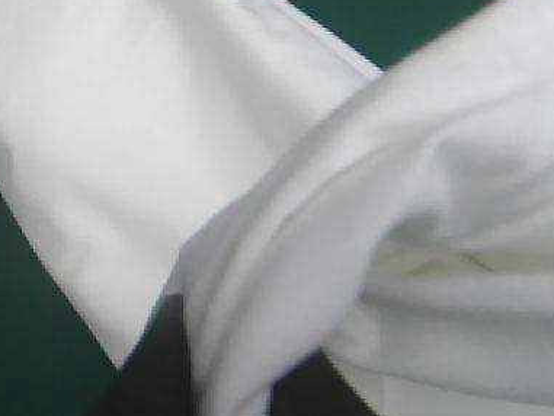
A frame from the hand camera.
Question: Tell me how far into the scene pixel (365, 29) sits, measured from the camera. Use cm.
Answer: From the viewpoint of this photo, pixel (365, 29) is 29.2 cm away.

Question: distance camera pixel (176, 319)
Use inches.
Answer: The estimated depth of pixel (176, 319) from the camera is 4.2 in.

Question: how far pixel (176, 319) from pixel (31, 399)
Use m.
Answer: The distance of pixel (176, 319) from pixel (31, 399) is about 0.220 m.

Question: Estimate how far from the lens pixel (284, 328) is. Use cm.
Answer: From the viewpoint of this photo, pixel (284, 328) is 10.6 cm away.

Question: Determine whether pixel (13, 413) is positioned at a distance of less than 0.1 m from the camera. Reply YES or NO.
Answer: NO

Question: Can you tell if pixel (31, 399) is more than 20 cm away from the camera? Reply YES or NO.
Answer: YES

